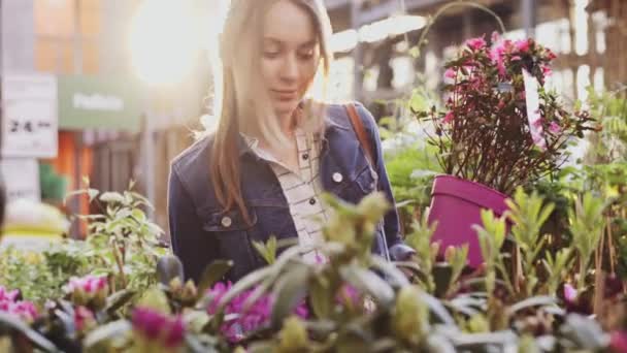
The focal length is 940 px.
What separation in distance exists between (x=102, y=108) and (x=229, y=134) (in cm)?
656

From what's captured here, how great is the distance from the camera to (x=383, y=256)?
5.32 ft

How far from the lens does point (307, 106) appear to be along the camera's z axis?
1652 mm

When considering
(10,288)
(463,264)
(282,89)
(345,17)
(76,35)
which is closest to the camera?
(463,264)

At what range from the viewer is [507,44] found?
1.52 meters

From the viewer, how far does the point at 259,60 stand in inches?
58.1

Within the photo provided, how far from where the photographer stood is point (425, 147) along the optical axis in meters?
2.31

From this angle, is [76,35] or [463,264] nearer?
[463,264]

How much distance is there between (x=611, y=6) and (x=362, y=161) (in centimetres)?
452

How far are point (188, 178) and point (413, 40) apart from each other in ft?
19.0

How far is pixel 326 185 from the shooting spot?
162cm

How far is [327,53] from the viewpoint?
1.49 meters

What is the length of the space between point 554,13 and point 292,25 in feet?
18.9

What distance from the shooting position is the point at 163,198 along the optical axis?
989 centimetres

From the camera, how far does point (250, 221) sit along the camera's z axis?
1.56m

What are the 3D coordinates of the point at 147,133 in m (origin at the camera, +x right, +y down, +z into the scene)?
(-1.33, -0.34, 7.57)

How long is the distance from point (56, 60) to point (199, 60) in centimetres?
367

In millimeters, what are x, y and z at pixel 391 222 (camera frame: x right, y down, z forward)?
(142, 84, 1714)

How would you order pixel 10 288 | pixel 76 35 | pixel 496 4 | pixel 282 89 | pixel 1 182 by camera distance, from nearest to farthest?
pixel 1 182, pixel 282 89, pixel 10 288, pixel 496 4, pixel 76 35

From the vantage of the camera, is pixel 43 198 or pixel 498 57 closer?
pixel 498 57

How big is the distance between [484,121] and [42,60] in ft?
38.1

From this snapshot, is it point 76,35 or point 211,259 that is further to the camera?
point 76,35

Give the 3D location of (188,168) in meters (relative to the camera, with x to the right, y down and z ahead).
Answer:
(-0.21, -0.01, 1.60)
